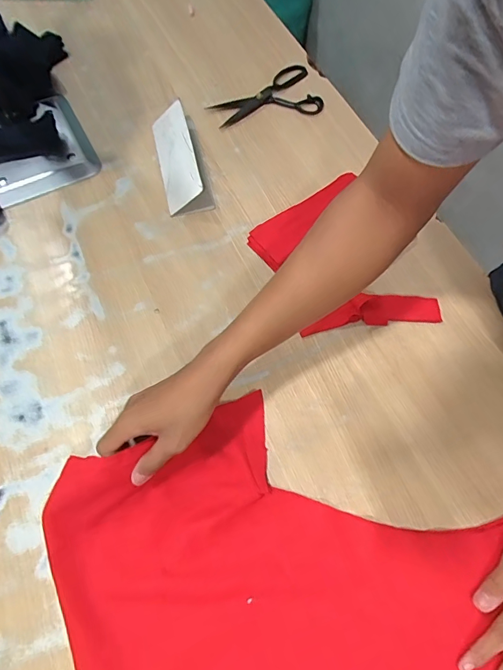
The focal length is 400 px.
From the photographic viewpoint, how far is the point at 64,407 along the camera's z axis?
1.665ft

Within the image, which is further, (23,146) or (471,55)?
(23,146)

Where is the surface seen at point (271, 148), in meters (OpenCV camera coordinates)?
(0.035, -0.327, 0.687)

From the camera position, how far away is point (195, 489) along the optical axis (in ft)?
1.50

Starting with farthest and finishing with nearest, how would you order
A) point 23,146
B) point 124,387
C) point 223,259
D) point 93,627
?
point 23,146, point 223,259, point 124,387, point 93,627

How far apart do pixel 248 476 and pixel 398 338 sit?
27.8 cm

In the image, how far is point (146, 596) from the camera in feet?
1.41

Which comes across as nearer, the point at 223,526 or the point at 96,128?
the point at 223,526

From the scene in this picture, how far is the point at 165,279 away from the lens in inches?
23.00

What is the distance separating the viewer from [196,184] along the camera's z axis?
597 mm

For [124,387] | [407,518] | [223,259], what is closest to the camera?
[407,518]

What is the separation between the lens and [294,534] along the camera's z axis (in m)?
0.46

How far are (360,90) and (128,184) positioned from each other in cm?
112.5

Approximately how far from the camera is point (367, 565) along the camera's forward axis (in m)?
0.45

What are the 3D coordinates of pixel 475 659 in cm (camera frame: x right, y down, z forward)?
(22.8, 32.9, 41.0)

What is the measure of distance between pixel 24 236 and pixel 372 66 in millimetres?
1324

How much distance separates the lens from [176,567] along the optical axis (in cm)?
43.5

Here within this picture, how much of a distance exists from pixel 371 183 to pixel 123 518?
0.43m

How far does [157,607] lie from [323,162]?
68.1 centimetres

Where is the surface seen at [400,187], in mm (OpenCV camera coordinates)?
(132, -131, 350)

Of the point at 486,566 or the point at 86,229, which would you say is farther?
the point at 86,229

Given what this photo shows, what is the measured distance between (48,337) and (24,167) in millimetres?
323

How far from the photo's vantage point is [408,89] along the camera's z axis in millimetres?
290
